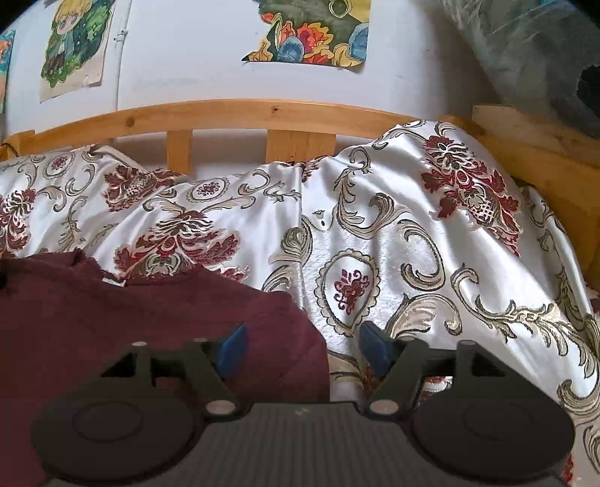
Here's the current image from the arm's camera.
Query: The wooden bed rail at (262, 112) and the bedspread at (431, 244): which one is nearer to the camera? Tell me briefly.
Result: Should be the bedspread.
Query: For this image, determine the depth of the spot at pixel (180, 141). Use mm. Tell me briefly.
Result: 435 mm from the camera.
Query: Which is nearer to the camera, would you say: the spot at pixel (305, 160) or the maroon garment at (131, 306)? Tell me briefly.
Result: That's the maroon garment at (131, 306).
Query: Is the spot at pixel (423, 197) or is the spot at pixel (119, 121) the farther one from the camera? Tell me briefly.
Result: Looks like the spot at pixel (119, 121).
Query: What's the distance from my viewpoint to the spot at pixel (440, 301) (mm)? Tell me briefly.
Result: Maybe 188 mm.
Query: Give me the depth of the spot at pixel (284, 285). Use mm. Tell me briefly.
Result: 232 mm, roughly.
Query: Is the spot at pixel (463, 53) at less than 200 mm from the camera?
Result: Nope.
